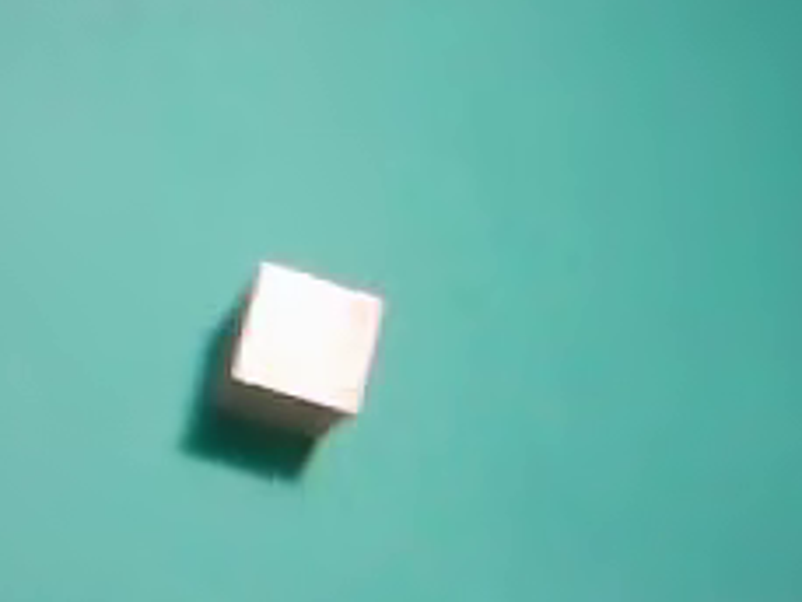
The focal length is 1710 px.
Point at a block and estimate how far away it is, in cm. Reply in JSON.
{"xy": [295, 376], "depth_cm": 39.7}
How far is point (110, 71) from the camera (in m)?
0.430
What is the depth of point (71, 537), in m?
0.399
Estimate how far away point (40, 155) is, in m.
0.419
